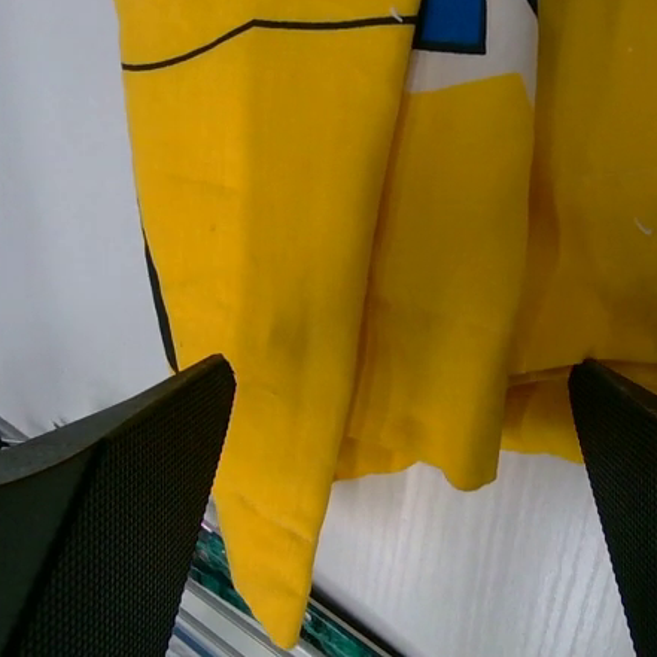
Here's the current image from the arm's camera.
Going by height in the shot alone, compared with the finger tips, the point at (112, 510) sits lower.
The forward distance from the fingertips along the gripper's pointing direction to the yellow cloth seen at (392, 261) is 17 mm.
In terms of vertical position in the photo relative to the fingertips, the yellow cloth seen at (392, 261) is further up.
